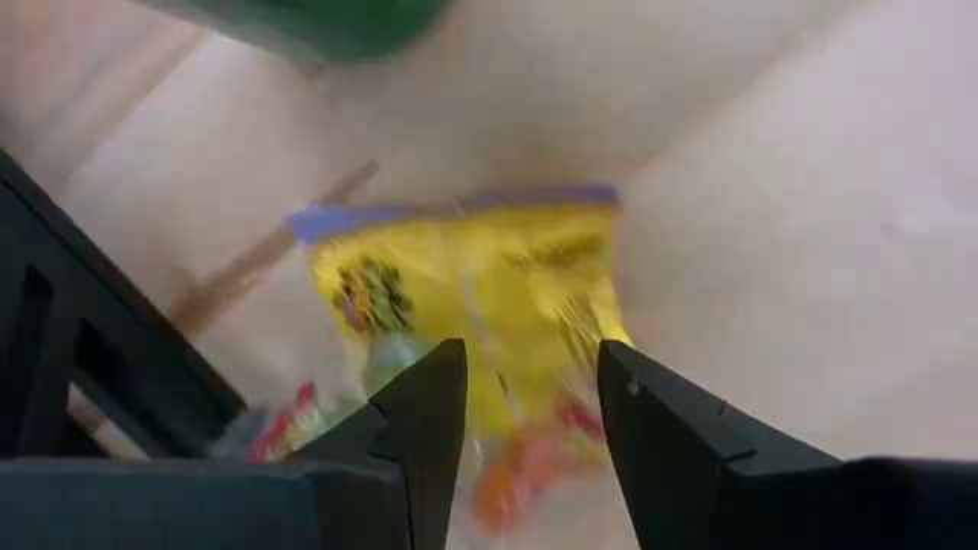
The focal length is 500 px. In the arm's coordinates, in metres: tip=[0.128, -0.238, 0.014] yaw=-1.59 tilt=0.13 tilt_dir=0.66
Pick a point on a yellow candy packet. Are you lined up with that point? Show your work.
Yellow candy packet: pixel (476, 307)
Spot straight below the gripper: (537, 339)
Error right in the picture ≈ -0.016 m
Error up in the picture ≈ 0.008 m
Picture right, in the arm's axes = (cos(yaw), sin(yaw)) = (cos(-1.59), sin(-1.59)) = (-0.019, -1.000)
Picture up, in the arm's axes = (-sin(yaw), cos(yaw)) = (1.000, -0.019)
Move = error right × picture right + error up × picture up = -0.016 × (-0.019, -1.000) + 0.008 × (1.000, -0.019) = (0.008, 0.016) m
New position = tip + move = (0.128, -0.238) + (0.008, 0.016) = (0.136, -0.222) m
Length of the move = √(0.008² + 0.016²) = 0.018 m
Lined up (within 0.02 m)? 0.018 < 0.02, so yes
